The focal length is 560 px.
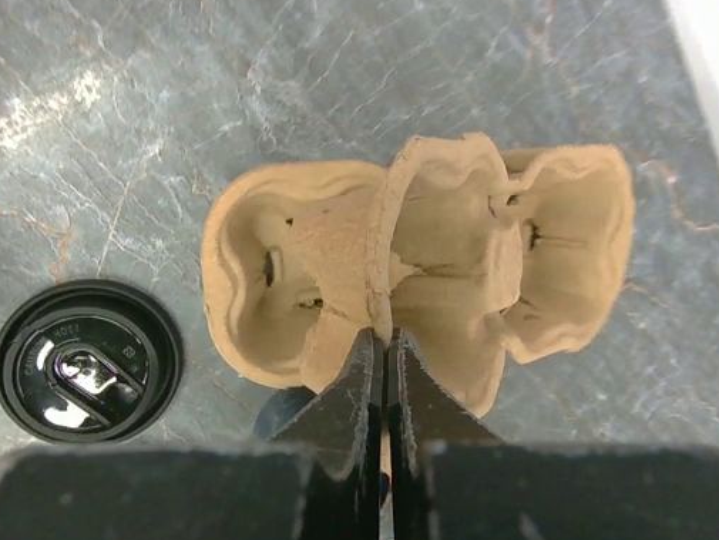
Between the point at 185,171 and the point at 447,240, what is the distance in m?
0.171

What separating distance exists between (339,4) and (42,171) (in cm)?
17.8

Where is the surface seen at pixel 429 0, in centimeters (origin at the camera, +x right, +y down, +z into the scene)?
(4.1, -15.6, 31.8)

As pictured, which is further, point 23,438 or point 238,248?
point 23,438

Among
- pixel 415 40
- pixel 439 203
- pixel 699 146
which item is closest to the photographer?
pixel 439 203

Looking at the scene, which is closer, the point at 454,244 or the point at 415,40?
the point at 454,244

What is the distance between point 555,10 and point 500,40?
44 mm

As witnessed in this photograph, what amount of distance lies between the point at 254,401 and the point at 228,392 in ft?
0.051

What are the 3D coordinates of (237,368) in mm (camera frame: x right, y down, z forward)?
(-56, 46, 263)

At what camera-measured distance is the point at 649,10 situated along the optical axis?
353mm

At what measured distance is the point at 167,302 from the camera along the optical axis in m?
0.308

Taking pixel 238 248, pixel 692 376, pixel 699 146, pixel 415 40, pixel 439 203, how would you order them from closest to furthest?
pixel 439 203, pixel 238 248, pixel 415 40, pixel 699 146, pixel 692 376

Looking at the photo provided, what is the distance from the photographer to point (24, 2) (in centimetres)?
27.2

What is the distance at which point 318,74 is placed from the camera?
309 millimetres

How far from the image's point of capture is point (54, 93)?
0.281m

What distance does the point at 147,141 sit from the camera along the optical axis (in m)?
0.294

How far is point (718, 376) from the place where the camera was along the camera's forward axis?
16.28 inches

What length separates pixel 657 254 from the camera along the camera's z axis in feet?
1.254

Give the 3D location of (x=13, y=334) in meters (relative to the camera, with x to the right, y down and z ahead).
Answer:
(-0.171, 0.032, 0.284)

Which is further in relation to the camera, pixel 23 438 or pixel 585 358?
pixel 585 358

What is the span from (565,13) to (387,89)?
0.421 feet

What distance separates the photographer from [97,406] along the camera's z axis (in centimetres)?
29.1

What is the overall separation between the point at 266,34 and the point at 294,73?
2.4 centimetres
